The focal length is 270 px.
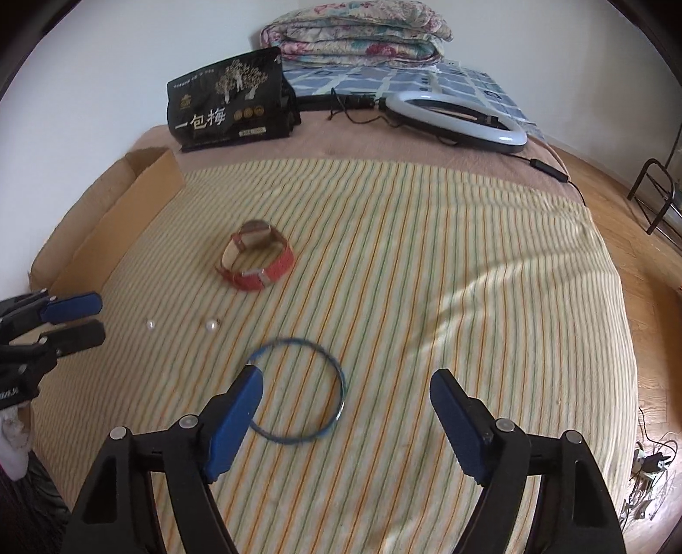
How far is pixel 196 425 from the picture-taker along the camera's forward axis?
61 mm

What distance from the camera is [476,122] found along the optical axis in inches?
14.05

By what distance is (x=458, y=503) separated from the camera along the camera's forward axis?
102 mm

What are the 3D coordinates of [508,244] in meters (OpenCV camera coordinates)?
(0.151, -0.032, 0.207)

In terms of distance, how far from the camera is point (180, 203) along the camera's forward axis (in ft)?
0.95

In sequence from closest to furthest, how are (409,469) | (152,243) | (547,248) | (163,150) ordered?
1. (409,469)
2. (547,248)
3. (152,243)
4. (163,150)

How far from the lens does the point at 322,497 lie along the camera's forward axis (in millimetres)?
114

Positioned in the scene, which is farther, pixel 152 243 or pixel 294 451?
pixel 152 243

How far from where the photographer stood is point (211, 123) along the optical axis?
14.02 inches

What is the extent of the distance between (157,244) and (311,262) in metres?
0.19

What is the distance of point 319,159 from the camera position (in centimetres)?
31.6

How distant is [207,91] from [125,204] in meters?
0.24

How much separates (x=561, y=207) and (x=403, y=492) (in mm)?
346

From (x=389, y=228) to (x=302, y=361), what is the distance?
0.13 meters

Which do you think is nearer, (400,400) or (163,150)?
(400,400)

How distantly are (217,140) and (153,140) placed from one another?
316 millimetres

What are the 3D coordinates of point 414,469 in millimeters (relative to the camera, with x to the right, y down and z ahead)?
(42, 110, 120)

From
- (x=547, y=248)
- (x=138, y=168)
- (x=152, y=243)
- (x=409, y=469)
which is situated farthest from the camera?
(x=138, y=168)

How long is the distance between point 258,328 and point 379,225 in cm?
13.1

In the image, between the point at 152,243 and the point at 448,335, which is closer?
the point at 448,335

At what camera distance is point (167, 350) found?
0.17 meters

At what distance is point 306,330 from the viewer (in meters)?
0.18

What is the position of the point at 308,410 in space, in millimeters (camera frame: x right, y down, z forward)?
(-20, 81, 147)
